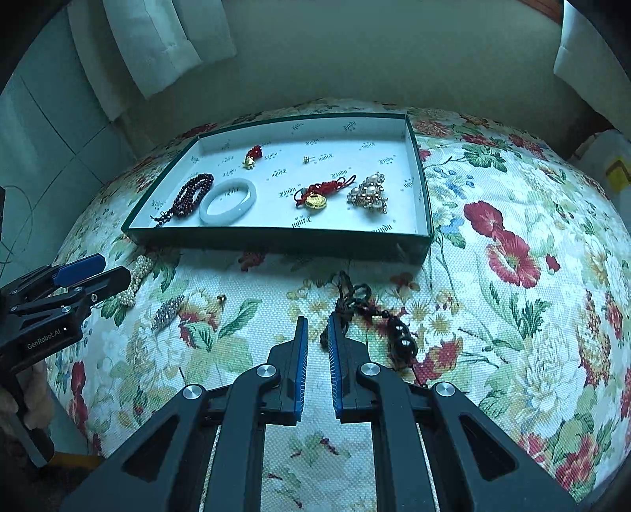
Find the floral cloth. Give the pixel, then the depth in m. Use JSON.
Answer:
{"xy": [513, 315], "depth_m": 0.139}

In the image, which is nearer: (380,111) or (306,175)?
(306,175)

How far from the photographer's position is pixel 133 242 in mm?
260

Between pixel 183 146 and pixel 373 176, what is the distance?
1.587ft

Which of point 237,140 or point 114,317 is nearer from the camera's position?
point 114,317

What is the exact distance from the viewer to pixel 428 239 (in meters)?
0.149

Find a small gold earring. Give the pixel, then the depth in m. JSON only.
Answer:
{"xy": [222, 299], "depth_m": 0.185}

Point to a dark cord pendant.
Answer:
(394,335)

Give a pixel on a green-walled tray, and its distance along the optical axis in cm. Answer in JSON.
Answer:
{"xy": [276, 238], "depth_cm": 18.3}

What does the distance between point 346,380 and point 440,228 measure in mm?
169

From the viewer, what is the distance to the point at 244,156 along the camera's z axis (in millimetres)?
314

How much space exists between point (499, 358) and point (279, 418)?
0.503 feet

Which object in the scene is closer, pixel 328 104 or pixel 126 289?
pixel 126 289

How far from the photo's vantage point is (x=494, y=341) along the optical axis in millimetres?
133

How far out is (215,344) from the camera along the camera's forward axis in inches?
6.57

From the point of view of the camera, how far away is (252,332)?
169 mm

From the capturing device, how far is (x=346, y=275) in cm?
17.7

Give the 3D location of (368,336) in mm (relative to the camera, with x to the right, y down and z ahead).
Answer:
(33, 49, 155)

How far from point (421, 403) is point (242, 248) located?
186mm

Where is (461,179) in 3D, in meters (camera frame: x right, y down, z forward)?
(0.161, -0.095, 0.226)

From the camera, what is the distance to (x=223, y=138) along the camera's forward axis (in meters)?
0.331
